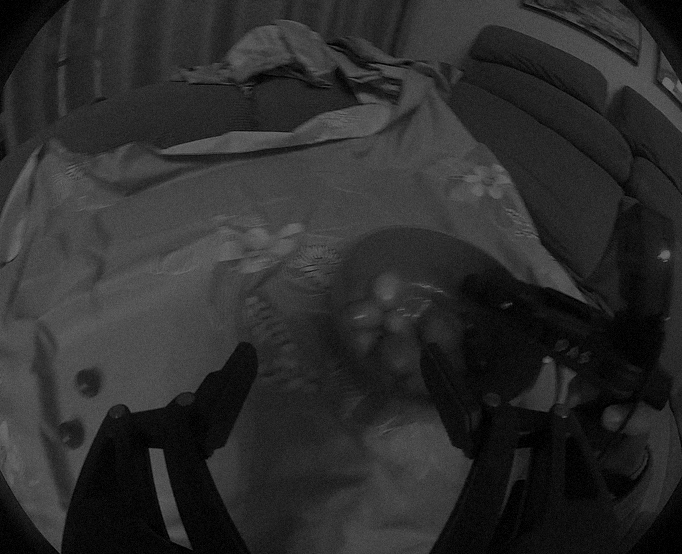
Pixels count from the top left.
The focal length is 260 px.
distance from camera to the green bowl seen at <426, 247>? approximately 284 mm
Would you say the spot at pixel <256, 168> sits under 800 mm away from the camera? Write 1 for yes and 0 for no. 1
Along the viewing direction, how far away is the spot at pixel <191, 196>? approximately 373 mm
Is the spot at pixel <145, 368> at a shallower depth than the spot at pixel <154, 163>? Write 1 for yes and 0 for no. 1
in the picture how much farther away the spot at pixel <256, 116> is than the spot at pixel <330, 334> approximately 220 mm
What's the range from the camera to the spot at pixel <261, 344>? approximately 201 mm
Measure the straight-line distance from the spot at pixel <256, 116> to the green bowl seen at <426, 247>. approximately 465 mm
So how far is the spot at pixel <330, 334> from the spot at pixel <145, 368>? approximately 189 mm
